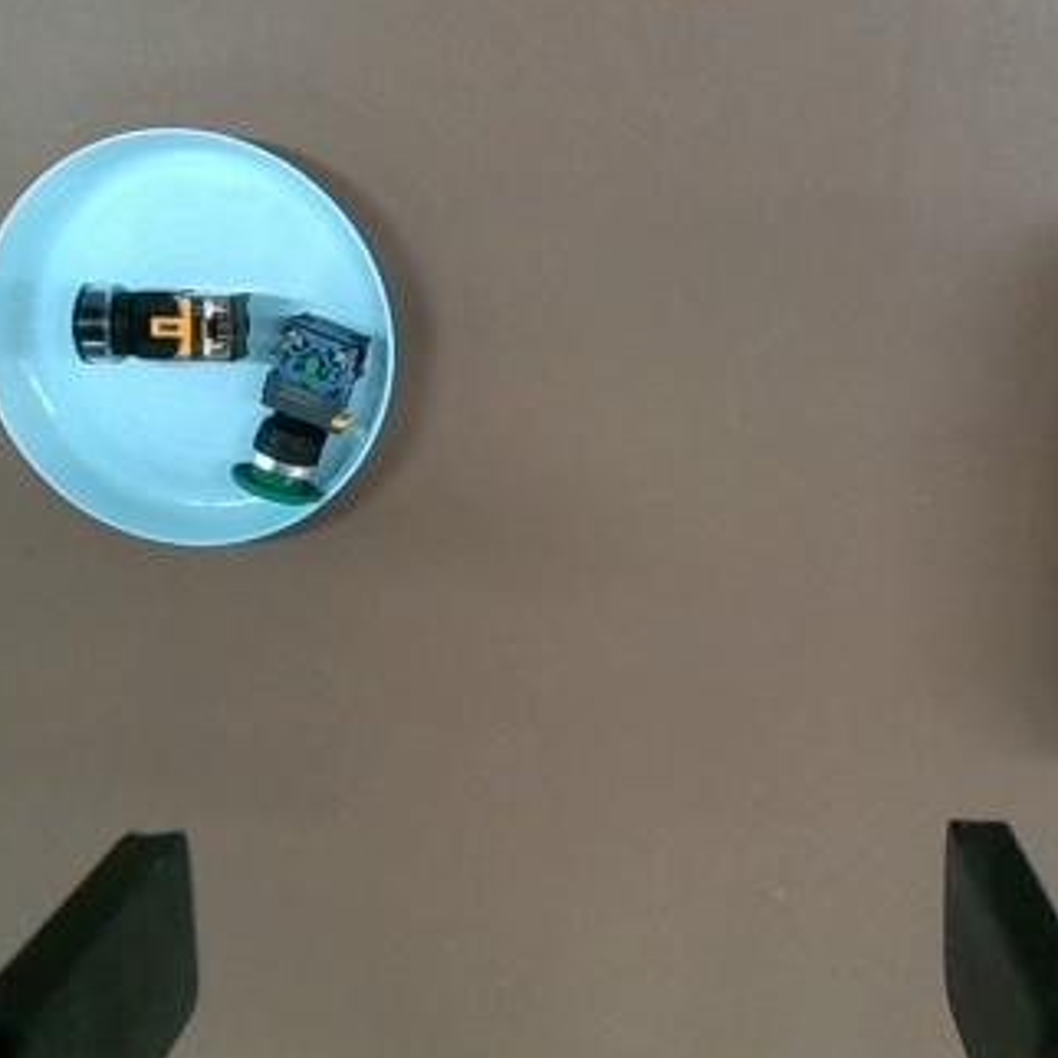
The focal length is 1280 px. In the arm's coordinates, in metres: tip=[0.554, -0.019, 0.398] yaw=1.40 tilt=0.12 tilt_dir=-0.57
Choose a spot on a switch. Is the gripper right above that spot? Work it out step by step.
Switch: pixel (162, 323)
Where the gripper would land: (676, 328)
Error right in the picture ≈ -0.213 m
Error up in the picture ≈ 0.012 m
Picture right, in the arm's axes = (cos(yaw), sin(yaw)) = (cos(1.40), sin(1.40)) = (0.170, 0.985)
Picture up, in the arm's axes = (-sin(yaw), cos(yaw)) = (-0.985, 0.170)
Move = error right · picture right + error up · picture up = -0.213 · (0.170, 0.985) + 0.012 · (-0.985, 0.170) = (-0.048, -0.208) m
Target = tip + move = (0.554, -0.019) + (-0.048, -0.208) = (0.506, -0.227) m
Length of the move = √((-0.048)² + (-0.208)²) = 0.213 m
Lined up (within 0.02 m)? 0.213 ≥ 0.02, so no
